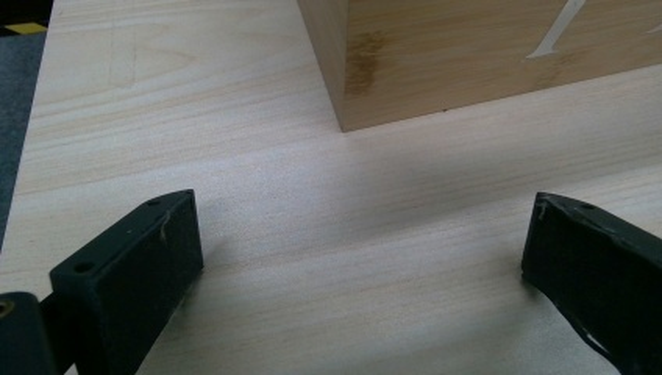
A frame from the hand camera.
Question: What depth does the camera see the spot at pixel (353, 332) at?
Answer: Roughly 10.3 centimeters from the viewpoint.

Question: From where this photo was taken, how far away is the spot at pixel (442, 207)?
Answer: Around 12.1 centimeters.

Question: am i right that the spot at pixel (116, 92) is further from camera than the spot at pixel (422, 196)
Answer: yep

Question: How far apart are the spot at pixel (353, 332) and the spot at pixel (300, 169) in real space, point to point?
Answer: ~5.9 centimeters

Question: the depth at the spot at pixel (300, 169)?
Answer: 12.8 centimeters.

